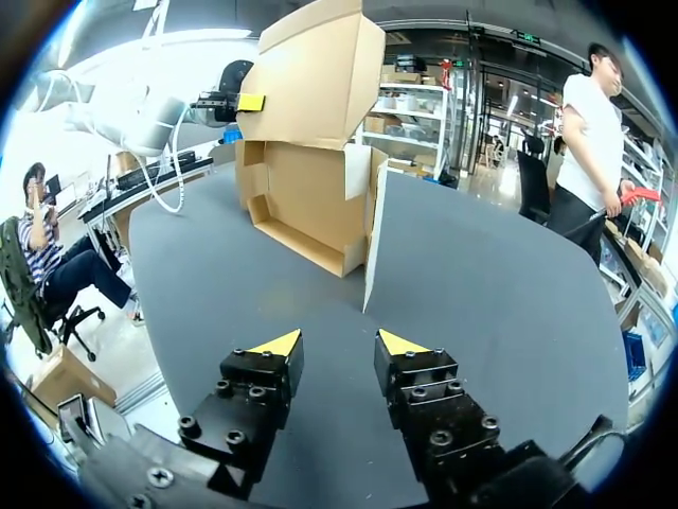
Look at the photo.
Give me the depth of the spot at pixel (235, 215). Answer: The camera is 374 mm from the spot at pixel (235, 215).
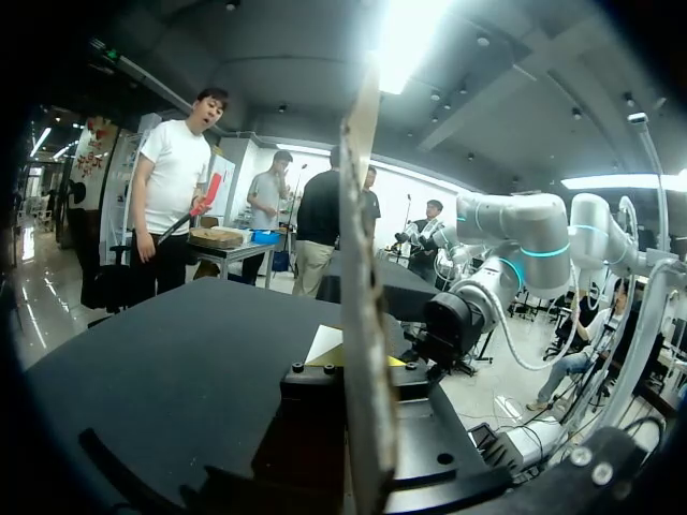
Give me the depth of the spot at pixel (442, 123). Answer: The camera is 2746 mm from the spot at pixel (442, 123).
